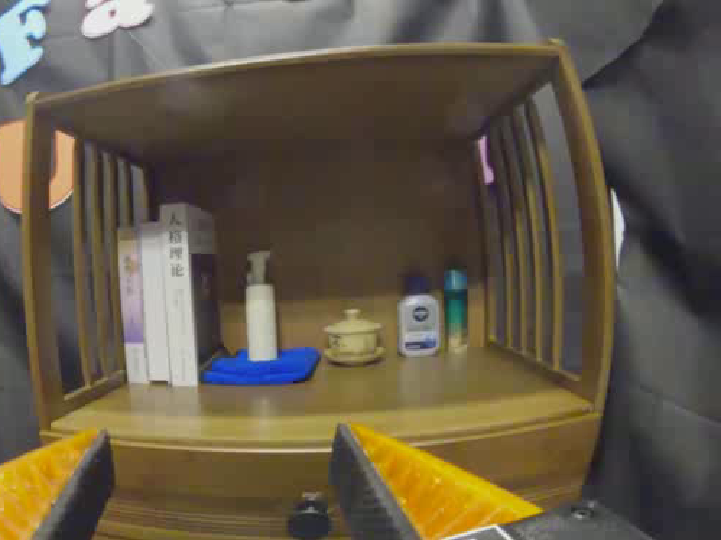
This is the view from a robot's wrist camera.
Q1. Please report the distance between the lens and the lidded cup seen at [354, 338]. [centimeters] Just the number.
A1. 65.9

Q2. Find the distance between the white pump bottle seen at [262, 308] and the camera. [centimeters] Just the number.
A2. 68.5

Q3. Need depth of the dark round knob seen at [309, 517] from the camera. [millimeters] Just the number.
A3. 319

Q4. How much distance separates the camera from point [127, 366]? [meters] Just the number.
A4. 0.561

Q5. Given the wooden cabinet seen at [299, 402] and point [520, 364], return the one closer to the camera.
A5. wooden cabinet seen at [299, 402]

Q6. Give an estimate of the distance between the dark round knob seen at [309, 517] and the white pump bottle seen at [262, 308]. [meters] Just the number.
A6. 0.417

